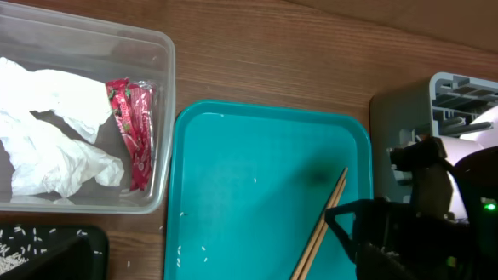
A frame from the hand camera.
Input: Tell me how far the end effector's fingertips are from the teal tray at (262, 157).
Output: Estimated at 30.9 centimeters.
Input: How far ahead along the tool axis is the red wrapper from the TCP?
Output: That'd be 26.0 centimeters.
Input: left/right distance from the fingertips to the red wrapper
Output: Something like 11.7 centimeters to the left.
